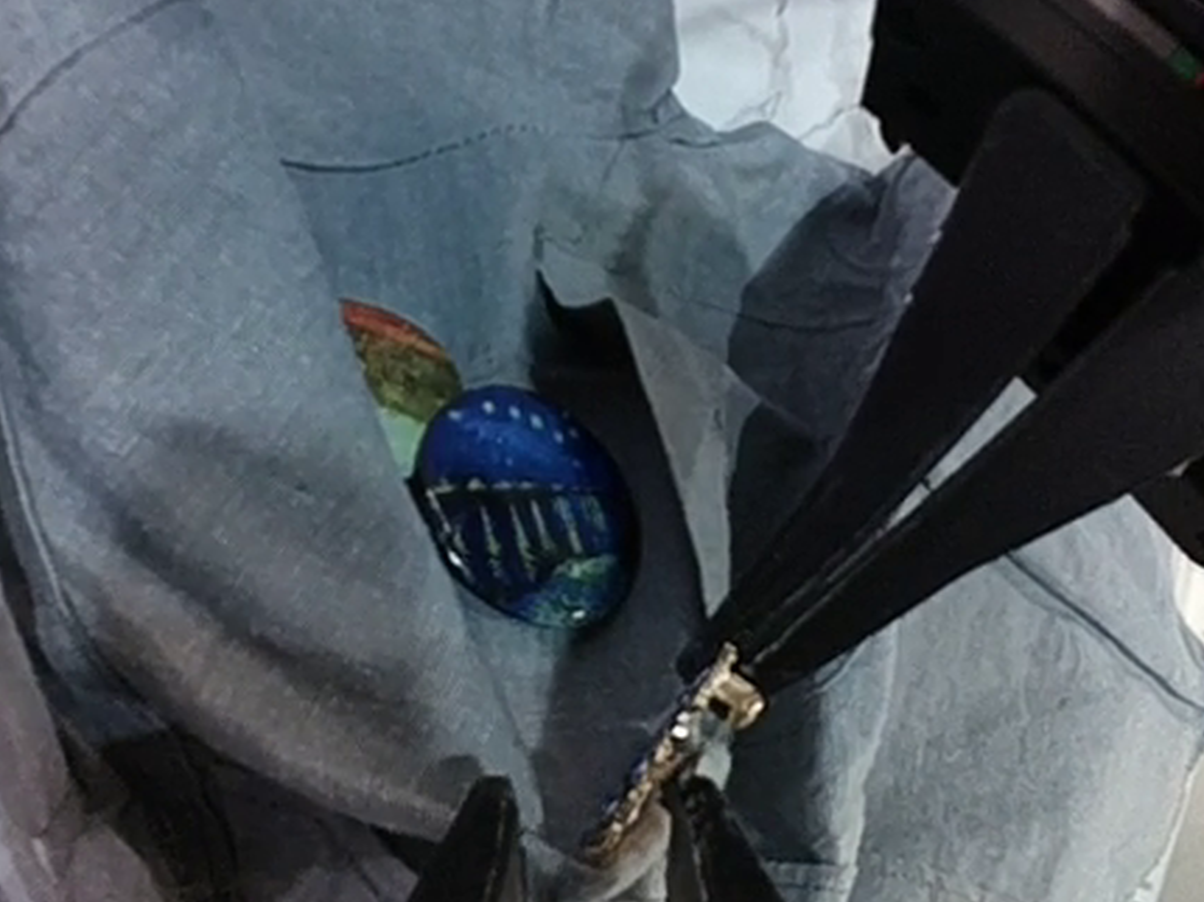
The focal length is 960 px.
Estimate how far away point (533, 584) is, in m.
0.143
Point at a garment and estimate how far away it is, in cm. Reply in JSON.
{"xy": [312, 40], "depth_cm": 20.6}
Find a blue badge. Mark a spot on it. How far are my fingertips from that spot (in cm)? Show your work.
Where the fingertips would meet: at (597, 820), depth ≈ 9.3 cm
Blue badge: at (525, 494), depth ≈ 15.0 cm
Ahead = object depth − fingertip depth = 15.0 − 9.3 = 5.7 cm
Right of the fingertips ≈ -1.1 cm
Down from the fingertips ≈ -2.6 cm
Distance = √(ahead² + right² + down²) = √(5.7² + (-1.1)² + (-2.6)²) = 6.4 cm
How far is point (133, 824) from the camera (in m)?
0.146
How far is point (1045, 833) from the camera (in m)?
0.247
